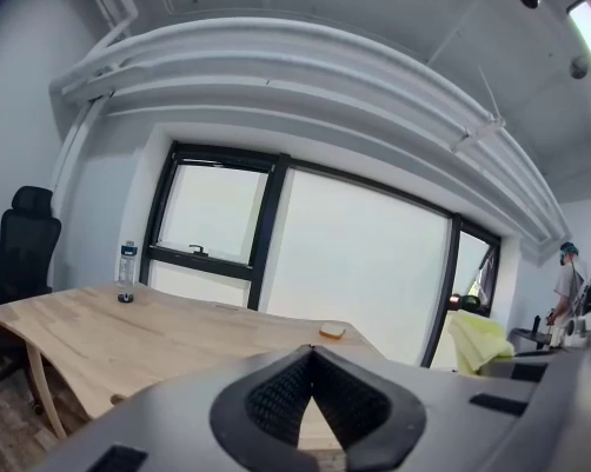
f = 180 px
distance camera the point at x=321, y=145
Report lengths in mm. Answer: 1084 mm
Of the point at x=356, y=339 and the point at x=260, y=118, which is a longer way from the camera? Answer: The point at x=260, y=118
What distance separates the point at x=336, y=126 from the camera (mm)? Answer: 1070 mm
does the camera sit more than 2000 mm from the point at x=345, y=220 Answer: No
